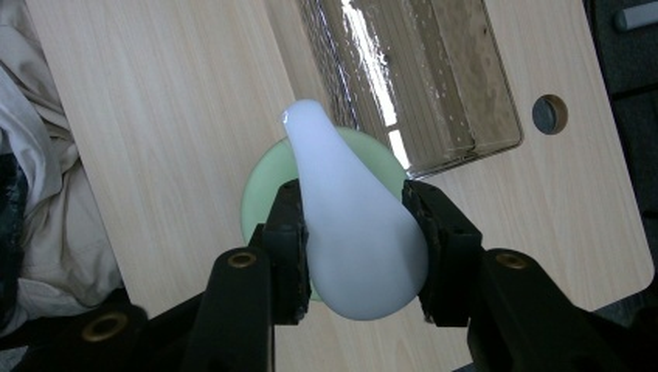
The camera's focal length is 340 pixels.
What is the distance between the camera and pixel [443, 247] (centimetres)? 7.6
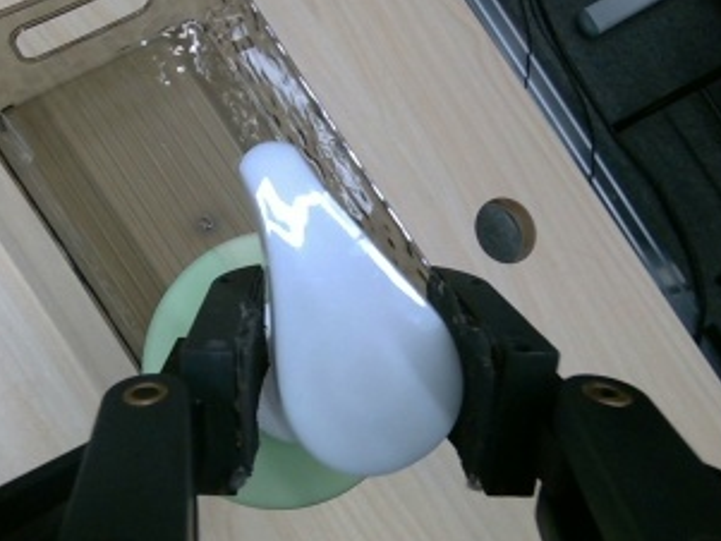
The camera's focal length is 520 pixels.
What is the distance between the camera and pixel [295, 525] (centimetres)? 31.4
